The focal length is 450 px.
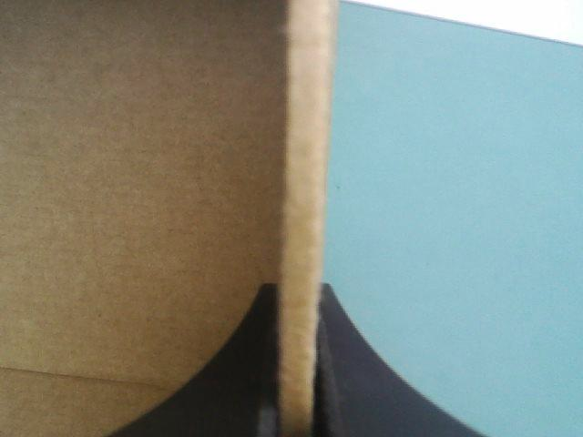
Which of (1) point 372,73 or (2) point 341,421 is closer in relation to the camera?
(2) point 341,421

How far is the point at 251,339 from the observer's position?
89 millimetres

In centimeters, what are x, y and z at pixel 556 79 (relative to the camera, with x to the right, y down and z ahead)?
(27.0, -12.0, 46.3)

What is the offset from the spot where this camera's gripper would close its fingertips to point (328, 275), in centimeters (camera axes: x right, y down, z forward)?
(3.3, 3.9, 28.8)

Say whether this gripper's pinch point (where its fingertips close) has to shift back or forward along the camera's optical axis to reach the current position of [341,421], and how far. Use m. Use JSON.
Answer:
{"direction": "back", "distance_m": 0.060}

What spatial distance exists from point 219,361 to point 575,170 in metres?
0.457

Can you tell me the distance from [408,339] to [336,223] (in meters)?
0.119

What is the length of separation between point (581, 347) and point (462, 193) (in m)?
0.163

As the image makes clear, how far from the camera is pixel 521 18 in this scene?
485 mm

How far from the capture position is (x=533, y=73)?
18.31 inches

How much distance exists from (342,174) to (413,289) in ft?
0.408

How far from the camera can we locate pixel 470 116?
452mm

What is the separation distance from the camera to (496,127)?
0.448 metres

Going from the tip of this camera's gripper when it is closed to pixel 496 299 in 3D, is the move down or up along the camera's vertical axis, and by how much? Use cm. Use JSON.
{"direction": "down", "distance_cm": 5.9}

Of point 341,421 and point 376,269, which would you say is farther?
point 376,269

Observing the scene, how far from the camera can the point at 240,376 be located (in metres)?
0.076

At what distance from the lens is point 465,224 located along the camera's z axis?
1.382 ft

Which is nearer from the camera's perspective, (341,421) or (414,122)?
(341,421)

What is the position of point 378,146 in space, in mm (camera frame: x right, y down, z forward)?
(87, -51, 445)

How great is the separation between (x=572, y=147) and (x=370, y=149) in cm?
19.5

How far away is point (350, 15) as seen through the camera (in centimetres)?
48.7

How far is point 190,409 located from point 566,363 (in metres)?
0.419

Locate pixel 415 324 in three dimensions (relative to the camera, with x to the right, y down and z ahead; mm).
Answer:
(110, 112, 397)

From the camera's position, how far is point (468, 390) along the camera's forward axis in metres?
0.380

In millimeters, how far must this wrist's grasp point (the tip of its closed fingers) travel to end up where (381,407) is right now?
57
